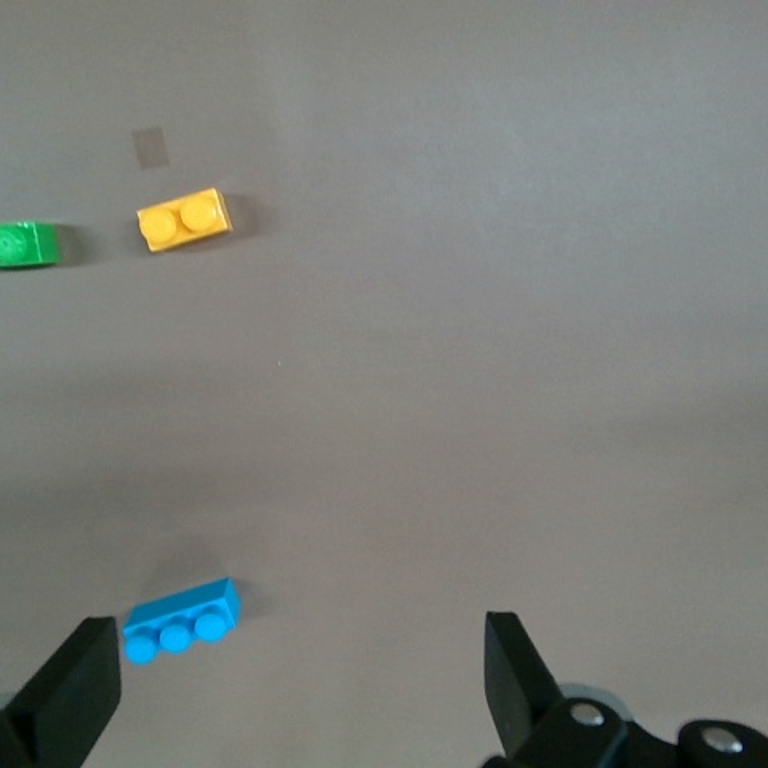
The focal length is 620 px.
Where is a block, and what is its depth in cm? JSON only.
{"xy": [202, 612], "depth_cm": 53.7}
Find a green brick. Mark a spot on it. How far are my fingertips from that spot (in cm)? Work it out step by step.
Where the fingertips would meet: pixel (305, 625), depth ≈ 16.4 cm
Green brick: pixel (16, 244), depth ≈ 45.1 cm
Forward = object depth - fingertip depth = 45.1 - 16.4 = 28.7 cm
Right of the fingertips ≈ -23.0 cm
Down from the fingertips ≈ -17.0 cm
Straight-line distance = √(forward² + right² + down²) = √(28.7² + (-23.0)² + (-17.0)²) = 40.5 cm
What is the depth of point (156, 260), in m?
0.513
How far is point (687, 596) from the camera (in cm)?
61.6
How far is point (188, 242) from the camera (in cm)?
49.3
